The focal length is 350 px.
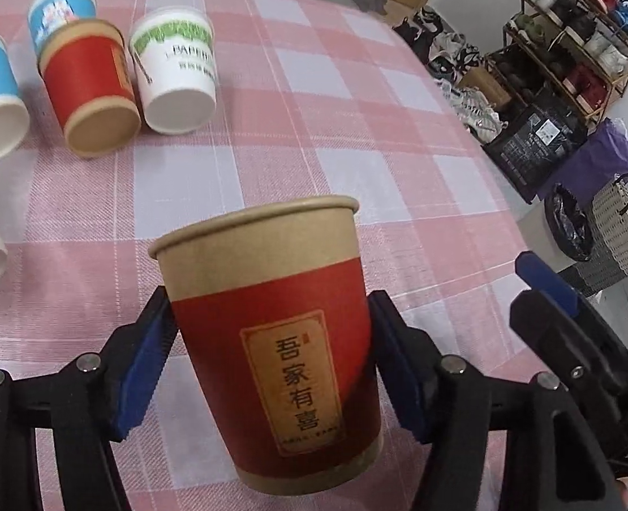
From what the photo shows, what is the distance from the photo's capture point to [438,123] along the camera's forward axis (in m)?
0.444

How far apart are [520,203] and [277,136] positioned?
5.203 ft

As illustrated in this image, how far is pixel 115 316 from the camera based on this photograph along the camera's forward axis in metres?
0.187

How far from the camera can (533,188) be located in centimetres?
146.7

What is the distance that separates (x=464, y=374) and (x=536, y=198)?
181.3 centimetres

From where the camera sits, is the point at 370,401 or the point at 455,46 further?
the point at 455,46

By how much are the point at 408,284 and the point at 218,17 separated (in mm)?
391

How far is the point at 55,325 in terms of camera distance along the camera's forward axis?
0.549 ft

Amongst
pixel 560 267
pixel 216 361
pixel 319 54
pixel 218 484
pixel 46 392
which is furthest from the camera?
pixel 560 267

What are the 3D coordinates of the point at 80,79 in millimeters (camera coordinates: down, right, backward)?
(-117, -159, -177)

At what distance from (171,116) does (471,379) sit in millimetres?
261

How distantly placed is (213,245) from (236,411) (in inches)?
1.93

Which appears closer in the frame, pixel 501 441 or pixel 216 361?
pixel 216 361

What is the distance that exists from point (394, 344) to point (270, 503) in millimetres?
165

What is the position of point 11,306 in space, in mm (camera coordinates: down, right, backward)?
(41, -185, -156)

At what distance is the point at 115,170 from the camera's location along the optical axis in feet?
0.738

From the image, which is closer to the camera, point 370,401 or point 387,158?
point 370,401

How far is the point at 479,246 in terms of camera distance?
359 mm

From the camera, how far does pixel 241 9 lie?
388mm

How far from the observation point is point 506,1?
1790mm

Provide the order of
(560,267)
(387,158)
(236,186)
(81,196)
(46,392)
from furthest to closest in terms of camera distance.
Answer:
(560,267) > (387,158) > (236,186) > (81,196) > (46,392)

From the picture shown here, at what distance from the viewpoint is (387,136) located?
1.227ft

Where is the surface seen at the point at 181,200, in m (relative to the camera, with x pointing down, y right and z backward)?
(-0.039, -0.096, -0.240)
